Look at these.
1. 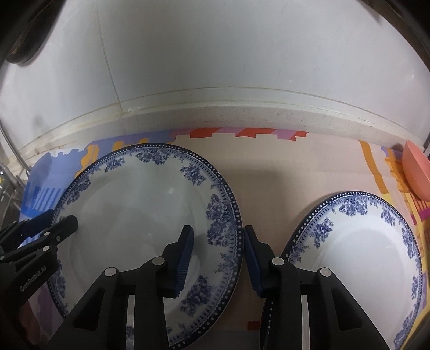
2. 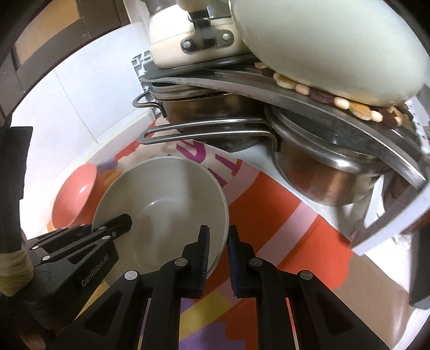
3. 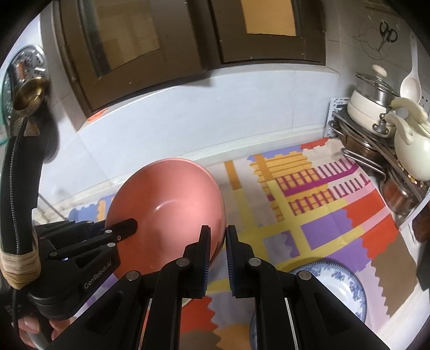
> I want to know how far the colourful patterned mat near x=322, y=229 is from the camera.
About 29.4 centimetres.
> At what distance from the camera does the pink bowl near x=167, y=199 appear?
Roughly 18.6 centimetres from the viewpoint.
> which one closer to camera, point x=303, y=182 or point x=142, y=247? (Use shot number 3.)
Point x=142, y=247, by the look of it.
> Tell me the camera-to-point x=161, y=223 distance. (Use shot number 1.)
12.9 centimetres or so.
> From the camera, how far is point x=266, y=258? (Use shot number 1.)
The camera is 8.0 centimetres from point x=266, y=258.
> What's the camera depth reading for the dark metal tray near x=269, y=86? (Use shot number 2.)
I'd say 9.3 centimetres.
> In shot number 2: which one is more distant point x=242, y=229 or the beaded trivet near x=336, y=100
Point x=242, y=229 is the more distant one.
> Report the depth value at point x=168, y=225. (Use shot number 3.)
17.8 centimetres from the camera.
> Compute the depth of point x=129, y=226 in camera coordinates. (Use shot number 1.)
Approximately 12.8 centimetres.
